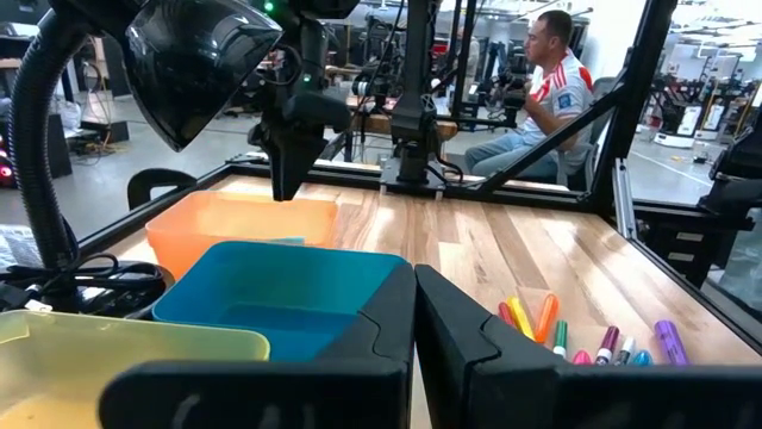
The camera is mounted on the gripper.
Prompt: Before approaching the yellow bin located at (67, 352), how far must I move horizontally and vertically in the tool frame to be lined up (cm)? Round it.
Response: 23 cm left; 12 cm down

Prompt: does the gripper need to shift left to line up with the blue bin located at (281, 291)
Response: Yes

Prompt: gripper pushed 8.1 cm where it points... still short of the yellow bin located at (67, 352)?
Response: Yes

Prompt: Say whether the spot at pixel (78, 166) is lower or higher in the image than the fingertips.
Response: Higher

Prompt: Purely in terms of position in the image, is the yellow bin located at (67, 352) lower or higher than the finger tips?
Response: Lower

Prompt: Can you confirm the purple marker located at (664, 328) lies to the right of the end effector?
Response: Yes

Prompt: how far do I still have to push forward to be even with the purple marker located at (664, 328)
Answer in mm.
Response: Roughly 237 mm

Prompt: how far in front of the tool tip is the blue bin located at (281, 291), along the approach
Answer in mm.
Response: Roughly 246 mm

